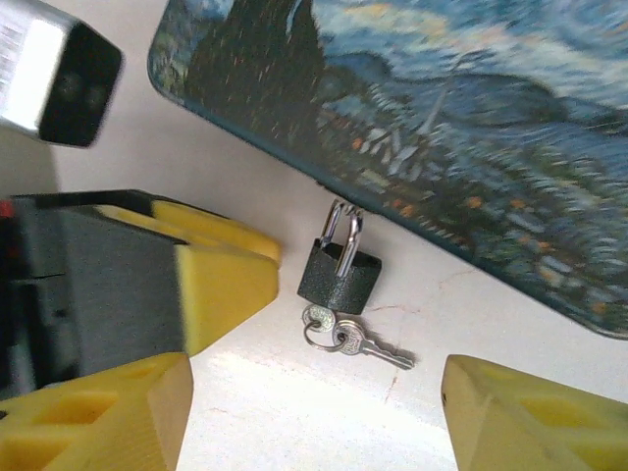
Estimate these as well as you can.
Estimate how far from the lens the table at (265, 388) is.
1: 8.0 inches
2: 15.2 inches
1

Estimate how far from the lens the key at (379, 352) is.
1: 5.2 inches
2: 7.2 inches
2

Estimate how far from the lens the spot at pixel (435, 150) is.
1: 1.2 inches
2: 7.5 inches
3: 4.1 inches
4: 2.2 inches
3

Estimate how far from the lens the spot at pixel (284, 448) is.
1: 7.9 inches
2: 16.6 inches
1

Estimate how far from the lens the spot at pixel (312, 346) is.
1: 11.7 inches
2: 7.7 inches
2

Estimate how far from the lens the spot at pixel (353, 348) is.
1: 13.4 inches
2: 4.1 inches
3: 7.4 inches
4: 24.2 inches
3

Tell me which of the spot at pixel (50, 425) and the spot at pixel (450, 404) is more distant from the lens.
1: the spot at pixel (50, 425)
2: the spot at pixel (450, 404)
2

